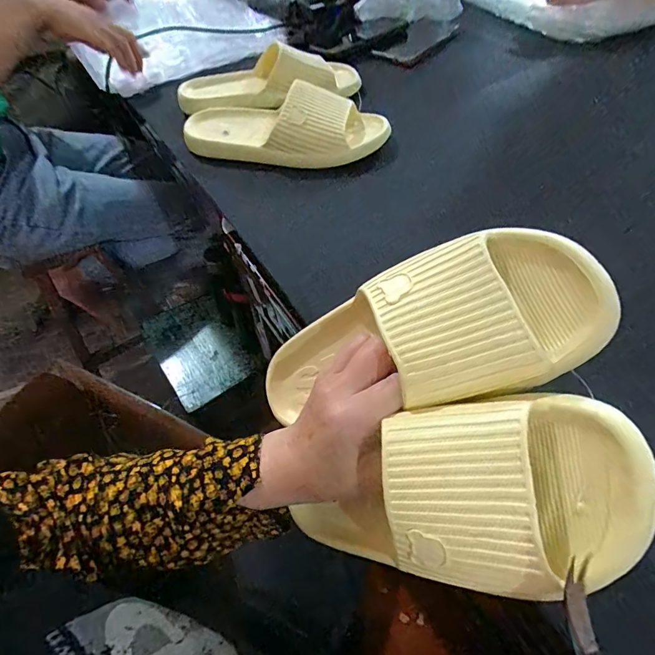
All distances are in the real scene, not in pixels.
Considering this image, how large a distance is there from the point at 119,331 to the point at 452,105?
1.133 metres

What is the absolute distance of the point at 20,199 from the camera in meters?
0.786

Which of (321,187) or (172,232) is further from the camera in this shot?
(172,232)

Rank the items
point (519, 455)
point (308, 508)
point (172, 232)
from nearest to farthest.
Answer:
point (519, 455) → point (308, 508) → point (172, 232)

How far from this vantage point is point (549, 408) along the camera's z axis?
226 millimetres

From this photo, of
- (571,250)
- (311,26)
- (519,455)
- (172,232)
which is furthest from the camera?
(172,232)

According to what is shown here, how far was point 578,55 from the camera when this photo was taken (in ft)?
2.159

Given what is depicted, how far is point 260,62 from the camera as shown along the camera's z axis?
0.612 m

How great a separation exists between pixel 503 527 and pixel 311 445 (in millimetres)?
115

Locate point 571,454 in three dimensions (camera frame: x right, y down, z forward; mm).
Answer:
(128, 67, 223)

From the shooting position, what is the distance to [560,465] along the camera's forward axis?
226 millimetres

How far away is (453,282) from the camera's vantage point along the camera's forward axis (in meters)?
0.249

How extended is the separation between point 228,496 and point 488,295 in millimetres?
215

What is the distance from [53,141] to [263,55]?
0.689 metres

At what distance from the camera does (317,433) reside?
0.848 feet

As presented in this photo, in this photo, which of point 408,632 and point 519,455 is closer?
point 519,455

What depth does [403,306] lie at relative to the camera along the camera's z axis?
25.1cm

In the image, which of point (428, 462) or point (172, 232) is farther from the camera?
point (172, 232)

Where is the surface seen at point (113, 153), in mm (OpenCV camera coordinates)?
(-547, -443, 1079)

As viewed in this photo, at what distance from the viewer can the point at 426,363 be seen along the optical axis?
0.777 feet

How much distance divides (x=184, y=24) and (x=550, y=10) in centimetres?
62.5

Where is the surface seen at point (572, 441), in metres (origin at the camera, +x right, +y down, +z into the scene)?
(0.129, 0.060, 0.223)

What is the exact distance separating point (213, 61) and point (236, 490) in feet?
2.307
